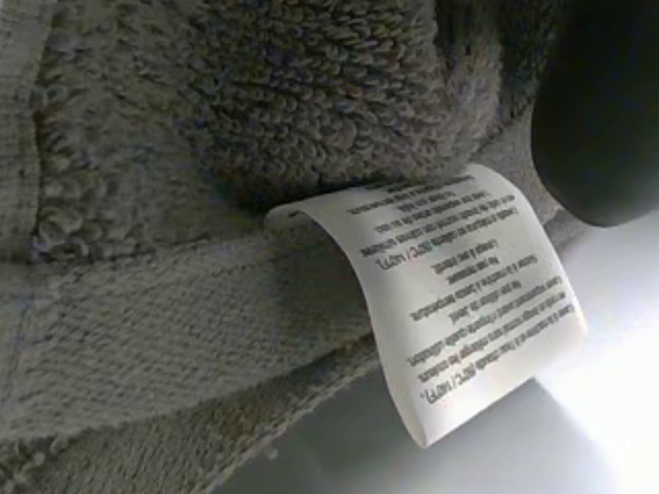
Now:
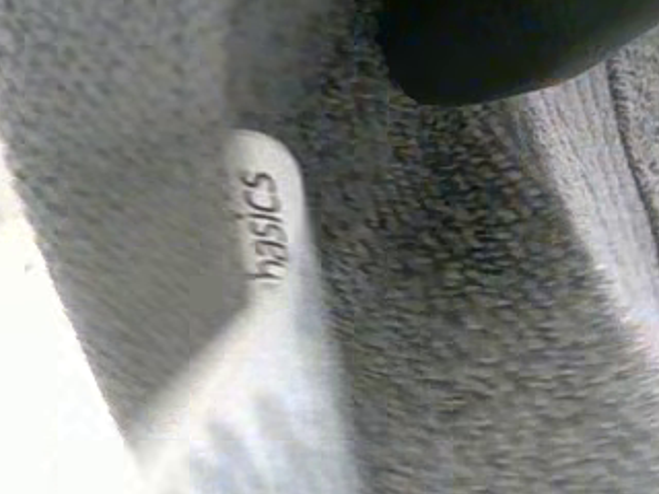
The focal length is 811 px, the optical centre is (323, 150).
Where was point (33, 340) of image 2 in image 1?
out of view
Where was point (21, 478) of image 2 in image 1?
out of view
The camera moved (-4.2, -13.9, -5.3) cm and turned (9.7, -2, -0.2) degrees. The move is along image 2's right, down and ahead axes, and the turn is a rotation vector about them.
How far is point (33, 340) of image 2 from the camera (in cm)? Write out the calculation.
In image 1: out of view, so can't triangulate
Estimated depth ≈ 54.9 cm
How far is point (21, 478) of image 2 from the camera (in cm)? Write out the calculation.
In image 1: out of view, so can't triangulate
Estimated depth ≈ 44.3 cm
